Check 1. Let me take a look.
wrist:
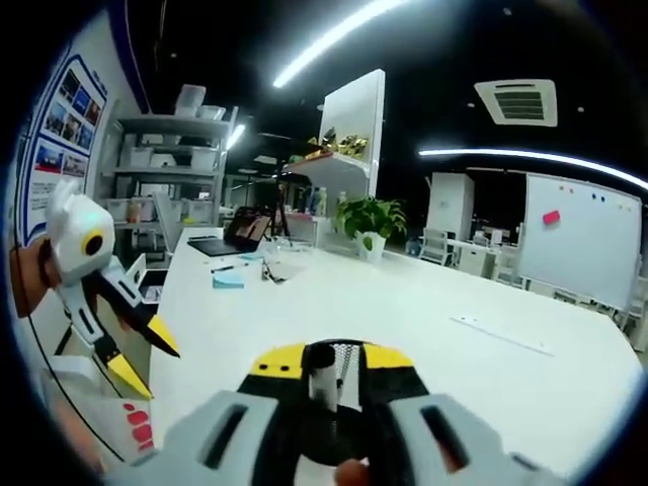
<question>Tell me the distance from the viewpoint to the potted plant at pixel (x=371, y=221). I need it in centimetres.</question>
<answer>Looking through the camera, the potted plant at pixel (x=371, y=221) is about 94 centimetres away.</answer>
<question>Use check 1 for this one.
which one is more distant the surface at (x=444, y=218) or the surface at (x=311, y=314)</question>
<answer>Of the surface at (x=444, y=218) and the surface at (x=311, y=314), the more distant from the viewpoint is the surface at (x=444, y=218).</answer>
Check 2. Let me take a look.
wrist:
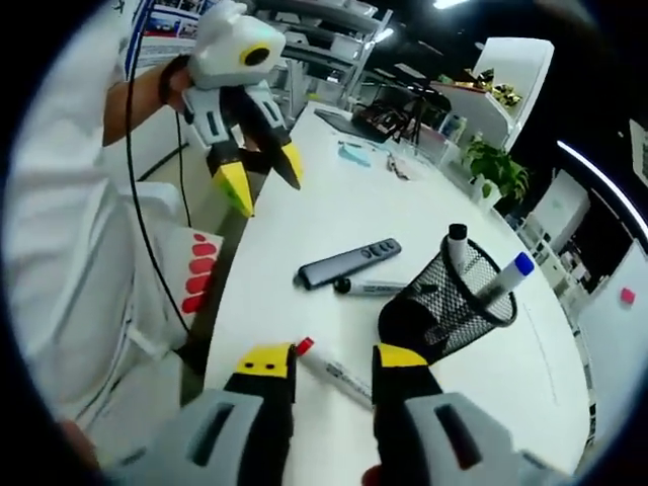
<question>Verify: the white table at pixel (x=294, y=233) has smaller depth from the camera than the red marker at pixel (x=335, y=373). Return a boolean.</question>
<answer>false</answer>
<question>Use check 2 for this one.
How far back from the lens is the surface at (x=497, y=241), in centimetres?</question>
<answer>The depth of the surface at (x=497, y=241) is 56 centimetres.</answer>
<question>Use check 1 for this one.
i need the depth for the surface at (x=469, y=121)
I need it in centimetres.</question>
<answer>The estimated depth of the surface at (x=469, y=121) from the camera is 235 centimetres.</answer>
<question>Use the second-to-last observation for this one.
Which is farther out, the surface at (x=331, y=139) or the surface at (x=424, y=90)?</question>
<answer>Given the surface at (x=331, y=139) and the surface at (x=424, y=90), the farther one from the lens is the surface at (x=424, y=90).</answer>
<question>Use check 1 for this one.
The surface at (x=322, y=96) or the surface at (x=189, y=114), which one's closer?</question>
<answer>Between the surface at (x=189, y=114) and the surface at (x=322, y=96), the one that comes first in depth is the surface at (x=189, y=114).</answer>
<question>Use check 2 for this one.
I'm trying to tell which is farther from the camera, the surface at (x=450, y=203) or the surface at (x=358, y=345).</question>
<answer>Measured from the camera, the farther of the surface at (x=450, y=203) and the surface at (x=358, y=345) is the surface at (x=450, y=203).</answer>
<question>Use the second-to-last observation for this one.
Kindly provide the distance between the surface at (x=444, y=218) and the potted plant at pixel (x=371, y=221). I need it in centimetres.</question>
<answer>The actual distance between the surface at (x=444, y=218) and the potted plant at pixel (x=371, y=221) is close to 517 centimetres.</answer>
